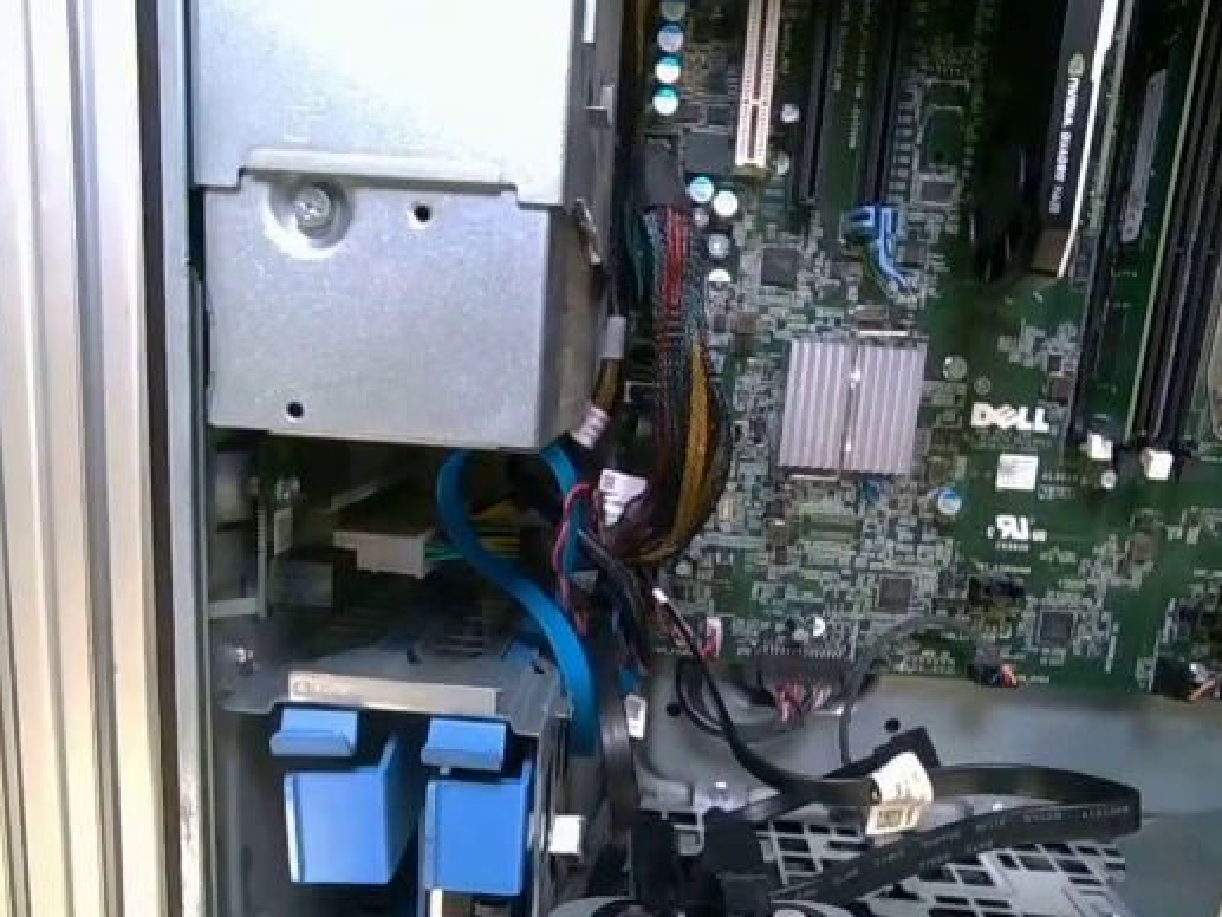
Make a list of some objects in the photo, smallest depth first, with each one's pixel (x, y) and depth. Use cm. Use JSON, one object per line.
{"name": "black cable", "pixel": [1071, 804], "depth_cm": 19.4}
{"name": "black cable", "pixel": [622, 792], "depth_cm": 23.2}
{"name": "multicolored wire bundle", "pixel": [689, 407], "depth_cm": 23.8}
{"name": "black cable", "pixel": [622, 582], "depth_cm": 24.7}
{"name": "silver heatsink", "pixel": [852, 405], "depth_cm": 30.4}
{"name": "black cable", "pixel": [878, 651], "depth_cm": 32.8}
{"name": "black cable", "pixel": [689, 696], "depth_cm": 33.4}

